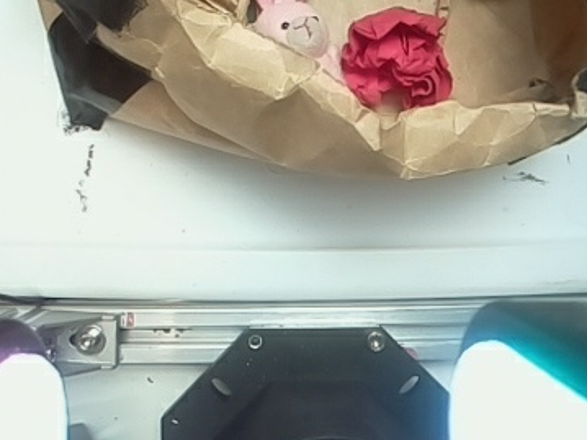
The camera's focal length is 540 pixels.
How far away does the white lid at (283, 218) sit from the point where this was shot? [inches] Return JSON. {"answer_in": 11.9}
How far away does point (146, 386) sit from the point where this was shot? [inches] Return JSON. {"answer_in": 11.8}
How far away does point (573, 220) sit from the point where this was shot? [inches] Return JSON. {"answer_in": 12.6}
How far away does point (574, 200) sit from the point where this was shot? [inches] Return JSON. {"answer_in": 12.6}
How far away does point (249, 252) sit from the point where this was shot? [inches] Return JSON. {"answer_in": 11.9}
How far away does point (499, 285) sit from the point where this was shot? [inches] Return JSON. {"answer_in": 12.4}
